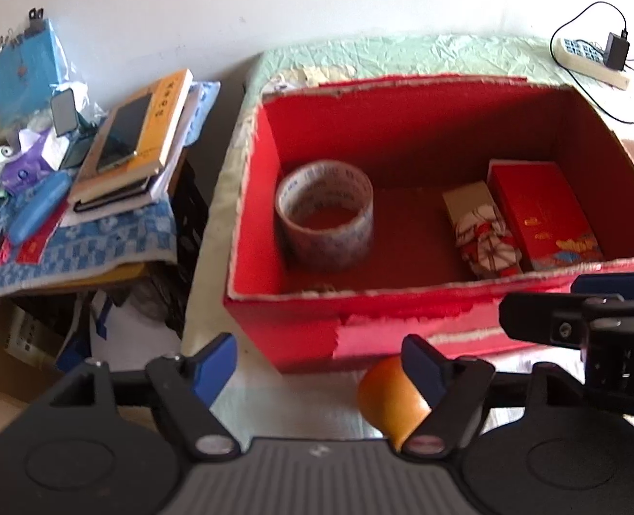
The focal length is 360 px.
Question: Is it the case that pixel (536, 180) is closer to the camera than pixel (173, 389)? Reply YES or NO.
Answer: NO

Question: Tell me: pixel (340, 418) or pixel (449, 369), which is nearer the camera?
Answer: pixel (449, 369)

Question: I'd like the distance from the camera to pixel (296, 156). Report lengths in m.
Answer: 0.321 m

